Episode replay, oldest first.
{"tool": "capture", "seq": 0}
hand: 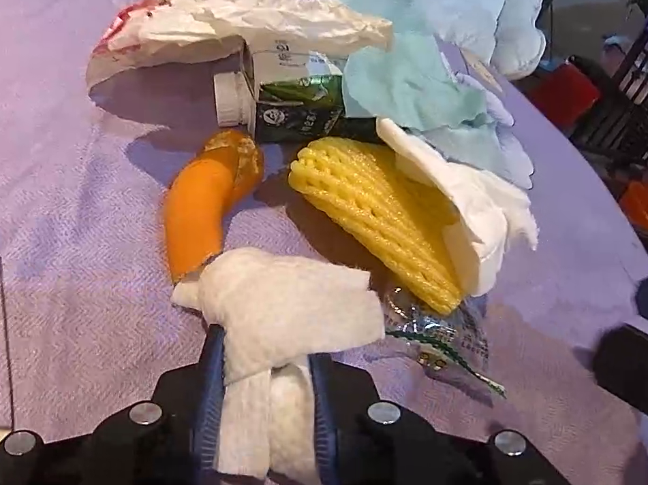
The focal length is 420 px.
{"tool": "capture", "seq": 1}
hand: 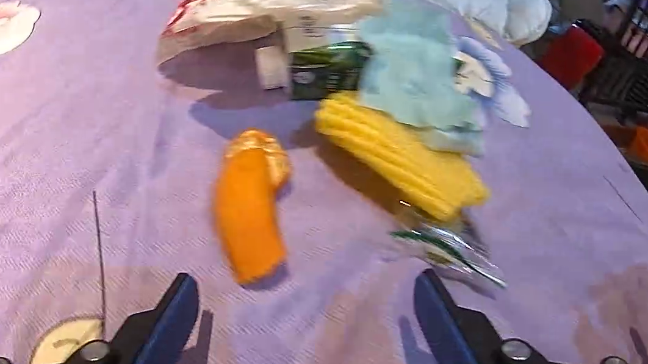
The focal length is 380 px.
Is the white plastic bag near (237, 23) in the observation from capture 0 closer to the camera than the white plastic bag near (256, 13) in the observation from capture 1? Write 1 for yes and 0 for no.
1
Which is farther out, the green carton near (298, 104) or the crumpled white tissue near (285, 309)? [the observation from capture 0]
The green carton
